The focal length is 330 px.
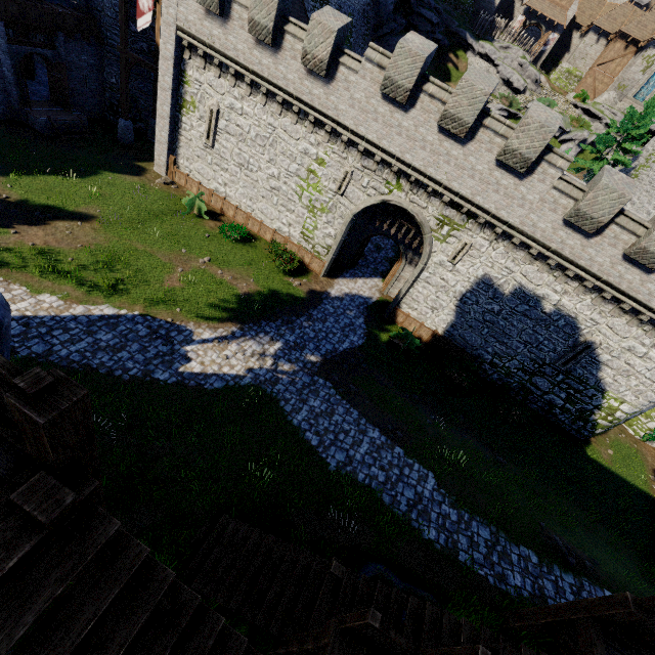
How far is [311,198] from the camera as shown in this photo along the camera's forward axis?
1938 centimetres

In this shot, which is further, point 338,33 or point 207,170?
point 207,170

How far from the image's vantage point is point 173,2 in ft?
53.9

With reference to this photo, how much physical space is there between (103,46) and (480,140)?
25090 millimetres

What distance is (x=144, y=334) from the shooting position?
13555 mm

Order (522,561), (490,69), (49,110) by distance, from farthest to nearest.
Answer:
(490,69)
(49,110)
(522,561)

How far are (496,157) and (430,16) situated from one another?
1402 inches

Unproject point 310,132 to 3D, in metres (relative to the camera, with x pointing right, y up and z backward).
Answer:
(-0.89, 10.32, -17.33)

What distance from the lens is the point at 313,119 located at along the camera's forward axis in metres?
16.8

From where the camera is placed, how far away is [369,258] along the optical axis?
26047 millimetres

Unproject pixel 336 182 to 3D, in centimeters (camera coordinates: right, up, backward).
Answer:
(49, 810, -1831)

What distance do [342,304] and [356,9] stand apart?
102 feet

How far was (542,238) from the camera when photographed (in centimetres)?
1545

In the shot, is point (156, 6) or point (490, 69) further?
point (490, 69)

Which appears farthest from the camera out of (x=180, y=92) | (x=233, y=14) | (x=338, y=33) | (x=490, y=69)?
(x=490, y=69)

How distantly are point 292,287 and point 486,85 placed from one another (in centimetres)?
1300

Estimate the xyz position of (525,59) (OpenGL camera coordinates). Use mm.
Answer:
(24150, 32636, -39938)

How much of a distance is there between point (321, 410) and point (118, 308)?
9677 mm

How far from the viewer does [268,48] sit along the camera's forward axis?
52.0 ft

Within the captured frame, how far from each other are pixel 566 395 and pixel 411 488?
13379 millimetres

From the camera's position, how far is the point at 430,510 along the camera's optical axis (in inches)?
463

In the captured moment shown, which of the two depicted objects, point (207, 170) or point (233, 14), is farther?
point (207, 170)

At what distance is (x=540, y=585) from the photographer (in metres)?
10.5
